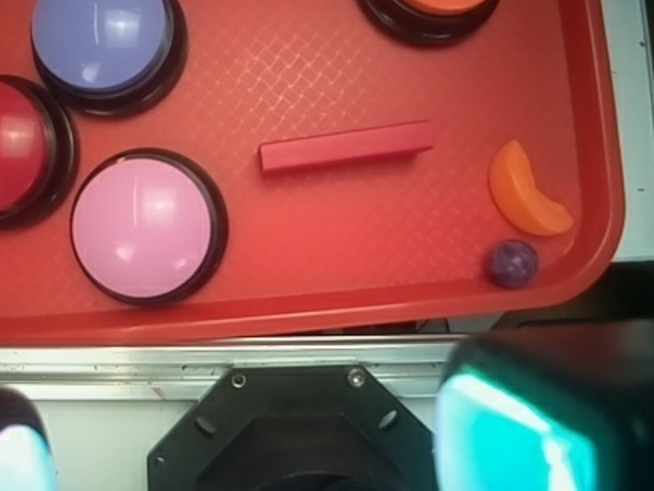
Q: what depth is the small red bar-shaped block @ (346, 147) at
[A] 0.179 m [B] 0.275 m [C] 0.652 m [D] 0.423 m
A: B
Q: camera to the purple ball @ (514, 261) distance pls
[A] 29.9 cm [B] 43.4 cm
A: A
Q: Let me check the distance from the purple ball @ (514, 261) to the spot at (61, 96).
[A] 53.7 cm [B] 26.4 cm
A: B
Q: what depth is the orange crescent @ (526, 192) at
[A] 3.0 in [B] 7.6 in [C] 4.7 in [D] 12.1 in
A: D
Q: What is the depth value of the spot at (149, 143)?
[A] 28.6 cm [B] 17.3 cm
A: A
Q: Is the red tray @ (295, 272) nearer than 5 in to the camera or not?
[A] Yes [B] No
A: B
